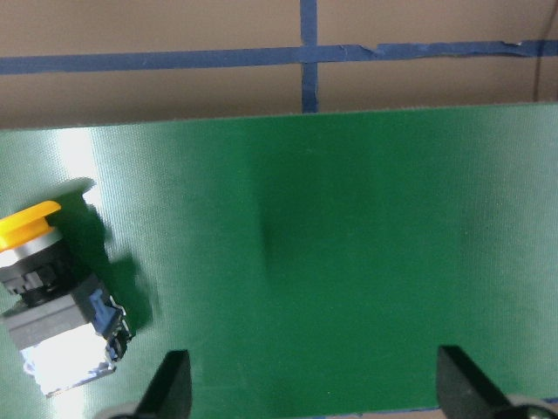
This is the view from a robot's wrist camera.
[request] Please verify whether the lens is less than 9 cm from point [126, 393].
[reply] no
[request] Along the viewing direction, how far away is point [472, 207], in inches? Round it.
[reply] Approximately 8 in.
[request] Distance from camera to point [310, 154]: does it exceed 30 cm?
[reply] no
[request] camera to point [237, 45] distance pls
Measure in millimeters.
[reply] Close to 247 mm.
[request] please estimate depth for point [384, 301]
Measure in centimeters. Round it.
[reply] About 20 cm.
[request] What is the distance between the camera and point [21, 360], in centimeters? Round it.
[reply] Its depth is about 20 cm.
